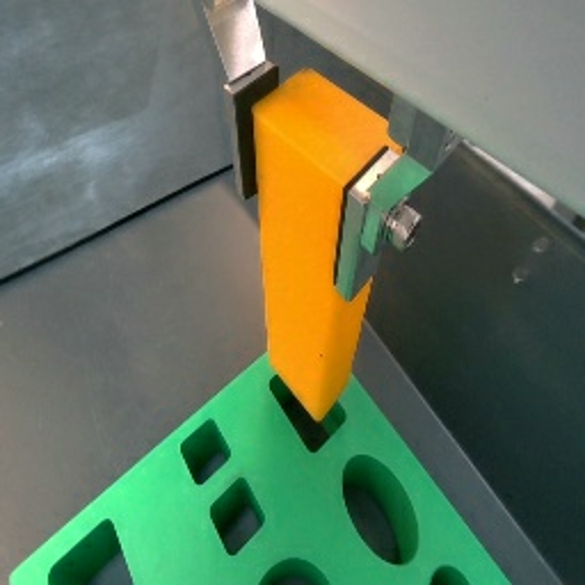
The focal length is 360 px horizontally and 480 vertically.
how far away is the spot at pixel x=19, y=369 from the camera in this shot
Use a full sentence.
Along the camera's viewing axis, the spot at pixel x=19, y=369 is 12.7 in out.
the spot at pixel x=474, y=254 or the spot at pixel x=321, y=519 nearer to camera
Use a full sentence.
Between the spot at pixel x=474, y=254 and the spot at pixel x=321, y=519, the lens is nearest to the spot at pixel x=321, y=519.
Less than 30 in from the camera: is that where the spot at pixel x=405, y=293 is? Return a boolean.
True
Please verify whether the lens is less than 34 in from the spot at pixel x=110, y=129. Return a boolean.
True
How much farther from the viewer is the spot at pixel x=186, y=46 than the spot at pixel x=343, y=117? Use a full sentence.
The spot at pixel x=186, y=46 sits deeper in the scene than the spot at pixel x=343, y=117, by 12.2 in.
